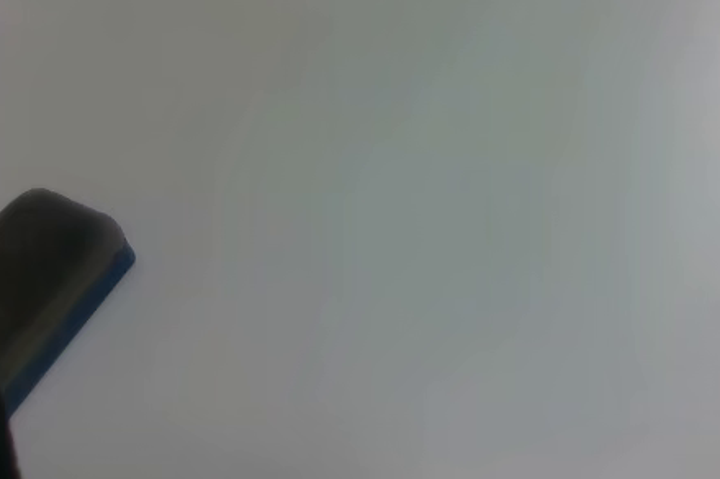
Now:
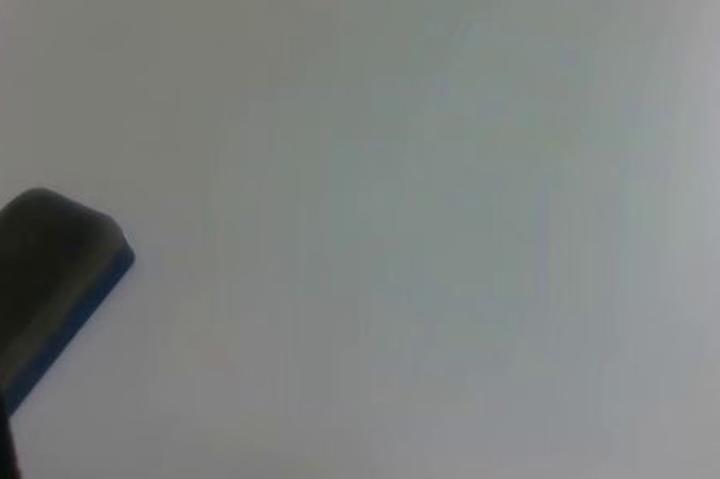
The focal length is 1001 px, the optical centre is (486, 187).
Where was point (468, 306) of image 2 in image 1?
[467, 307]
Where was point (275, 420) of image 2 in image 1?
[275, 421]
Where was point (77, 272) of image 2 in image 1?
[77, 272]
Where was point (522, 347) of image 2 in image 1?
[521, 348]
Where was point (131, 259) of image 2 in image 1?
[132, 259]
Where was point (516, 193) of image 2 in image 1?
[515, 194]
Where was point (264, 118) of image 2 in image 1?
[264, 119]
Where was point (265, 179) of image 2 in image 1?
[265, 179]
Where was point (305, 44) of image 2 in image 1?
[305, 45]
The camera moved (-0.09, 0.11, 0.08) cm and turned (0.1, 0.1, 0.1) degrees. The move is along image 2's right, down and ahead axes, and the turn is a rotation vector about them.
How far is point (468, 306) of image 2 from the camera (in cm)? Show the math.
In image 1: (467, 307)
Lens distortion: small
With the camera's turn undone = (467, 307) rotated by (-0.1, -0.1, -0.1) degrees = (465, 309)
Parallax in x = 465 - 468 = -3 px, too small to triangulate
Estimated depth: about 41.7 cm
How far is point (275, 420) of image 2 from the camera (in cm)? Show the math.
In image 1: (275, 421)
Lens distortion: small
With the camera's turn undone = (275, 421) rotated by (-0.1, -0.1, -0.1) degrees = (273, 423)
Parallax in y = 423 - 420 = 3 px, too small to triangulate
Estimated depth: about 39.4 cm
